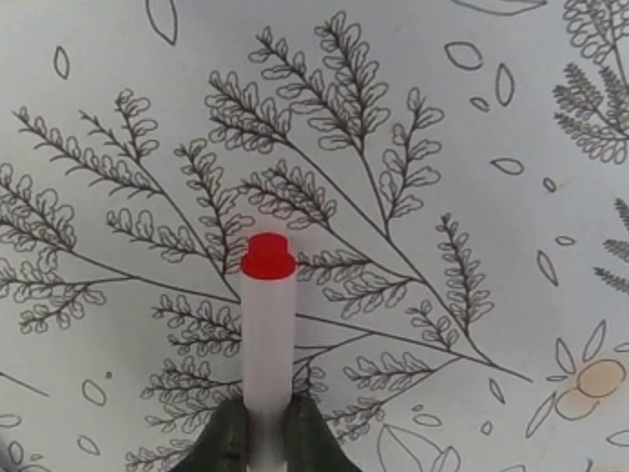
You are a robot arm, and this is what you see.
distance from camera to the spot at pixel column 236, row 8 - 0.109 metres.
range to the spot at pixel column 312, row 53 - 0.114 metres.
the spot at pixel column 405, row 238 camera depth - 0.131 metres.
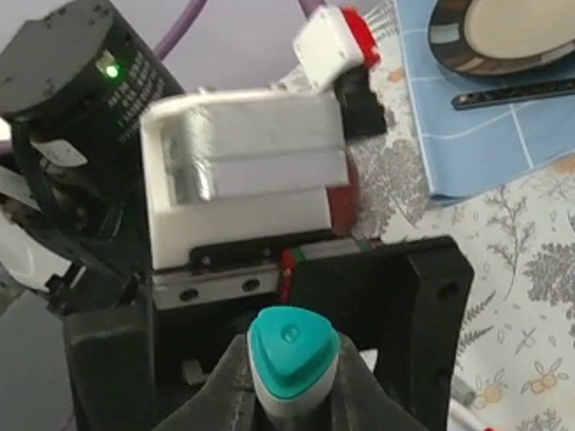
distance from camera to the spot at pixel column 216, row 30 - 0.836 metres.
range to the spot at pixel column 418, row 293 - 0.217 metres.
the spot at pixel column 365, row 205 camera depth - 0.618 metres.
